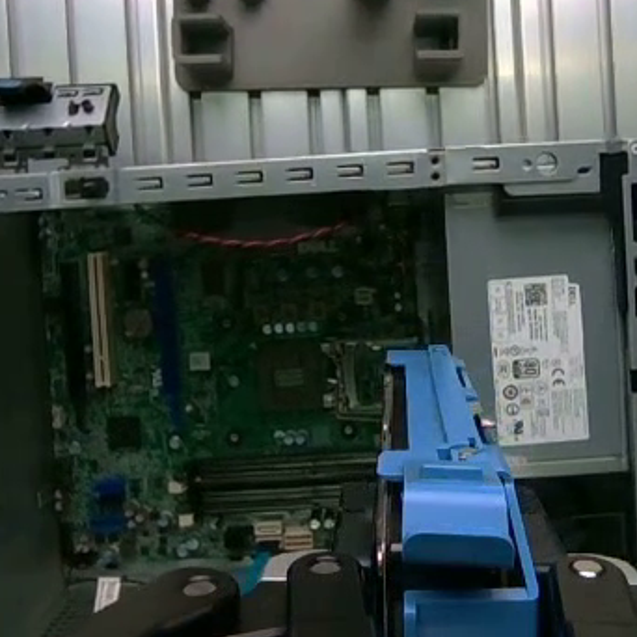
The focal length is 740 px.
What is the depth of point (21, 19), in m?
0.488
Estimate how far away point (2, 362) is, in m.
0.407
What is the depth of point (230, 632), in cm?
10.5
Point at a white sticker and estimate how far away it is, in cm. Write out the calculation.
Location: (537, 347)
Endpoints: (533, 276), (544, 441)
Span in the image = √((544 − 533)² + (441 − 276)²) = 165 px
Physical span ≈ 7.7 cm
Distance from the camera = focal length × physical span ÷ span in the image = 740 × 7.7 ÷ 165 = 34.5 cm
